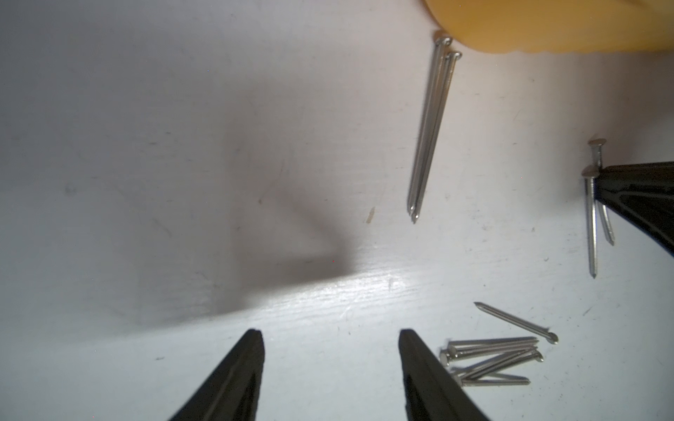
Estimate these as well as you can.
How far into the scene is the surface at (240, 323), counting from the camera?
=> 4.3 inches
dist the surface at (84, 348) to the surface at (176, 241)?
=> 2.2 inches
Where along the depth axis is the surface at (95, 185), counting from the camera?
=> 3.4 inches
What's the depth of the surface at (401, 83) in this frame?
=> 4.1 inches
